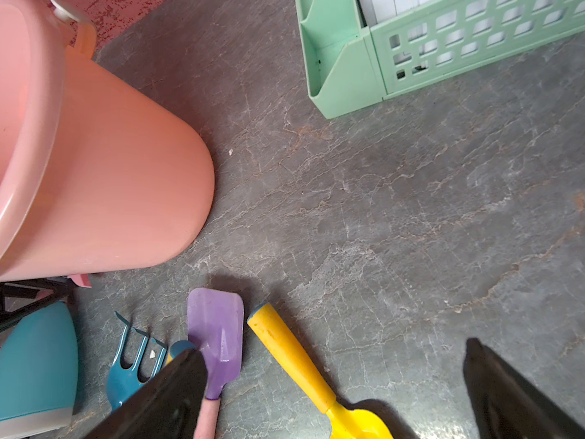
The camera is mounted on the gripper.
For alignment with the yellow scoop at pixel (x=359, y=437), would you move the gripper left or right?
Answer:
right
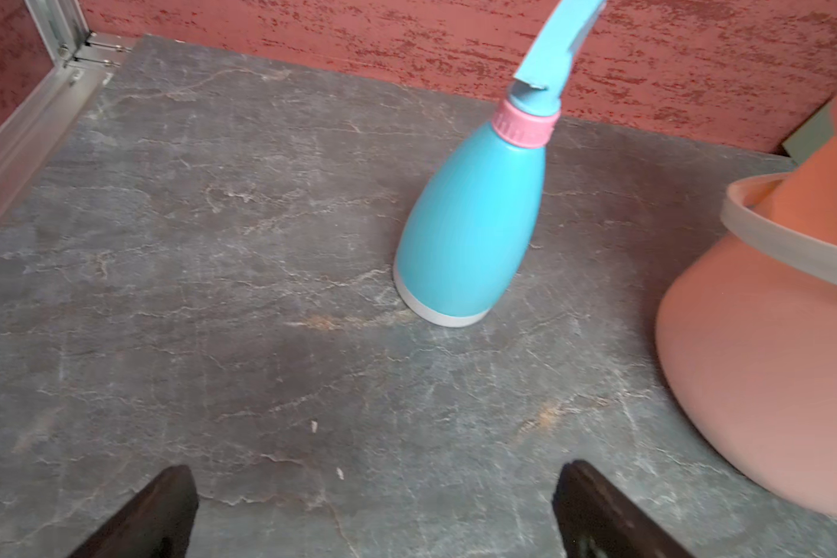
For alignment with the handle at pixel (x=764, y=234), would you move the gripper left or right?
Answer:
right
